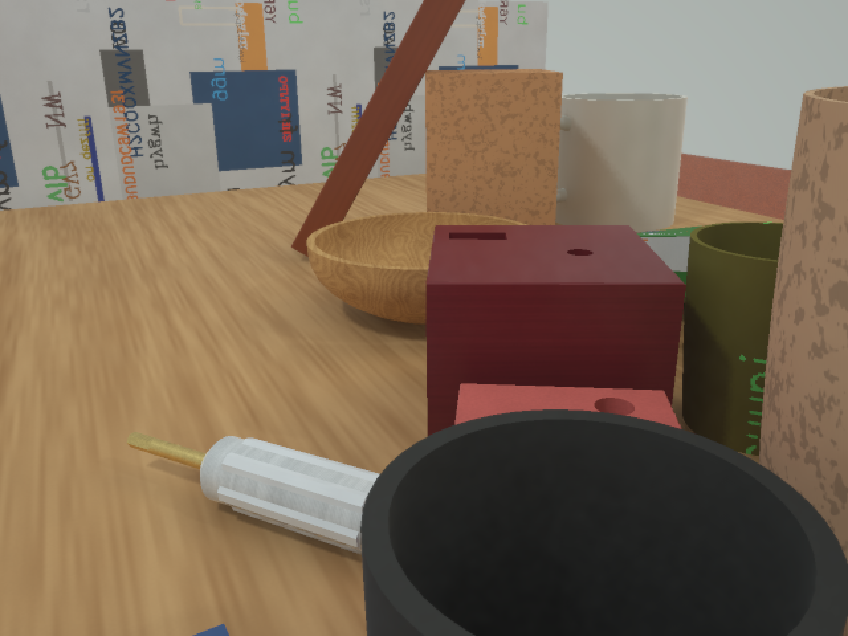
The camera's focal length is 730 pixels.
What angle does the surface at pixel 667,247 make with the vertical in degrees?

0 degrees

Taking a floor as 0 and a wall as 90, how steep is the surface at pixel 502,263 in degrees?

0 degrees

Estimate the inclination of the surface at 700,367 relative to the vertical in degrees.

5 degrees

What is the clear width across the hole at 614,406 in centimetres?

1.1 centimetres

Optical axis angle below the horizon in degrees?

20 degrees

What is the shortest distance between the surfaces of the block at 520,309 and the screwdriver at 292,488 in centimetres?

3.4 centimetres

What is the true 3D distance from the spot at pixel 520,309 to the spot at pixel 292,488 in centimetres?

8.1 centimetres

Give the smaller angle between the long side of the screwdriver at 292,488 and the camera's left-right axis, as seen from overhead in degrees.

28 degrees

